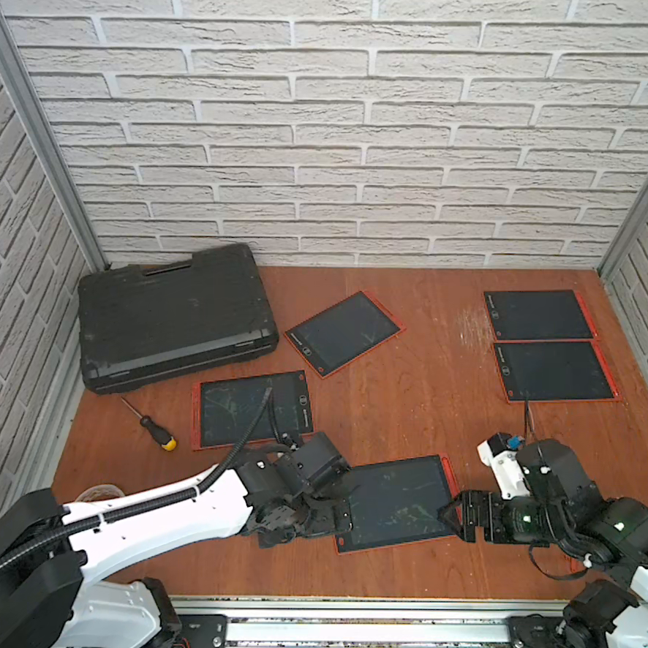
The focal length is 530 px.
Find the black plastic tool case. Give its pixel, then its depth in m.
(202, 313), 1.057 m
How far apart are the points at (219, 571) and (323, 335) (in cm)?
48.7
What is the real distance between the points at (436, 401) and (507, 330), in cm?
24.1
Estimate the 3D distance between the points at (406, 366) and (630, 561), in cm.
57.3
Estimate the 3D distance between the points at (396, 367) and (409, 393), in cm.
6.6
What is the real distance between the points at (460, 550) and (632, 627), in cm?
26.3
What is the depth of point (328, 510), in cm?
73.1
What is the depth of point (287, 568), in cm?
82.5
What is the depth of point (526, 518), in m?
0.68
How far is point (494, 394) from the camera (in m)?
1.03
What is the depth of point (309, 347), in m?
1.08
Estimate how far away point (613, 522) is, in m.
0.57
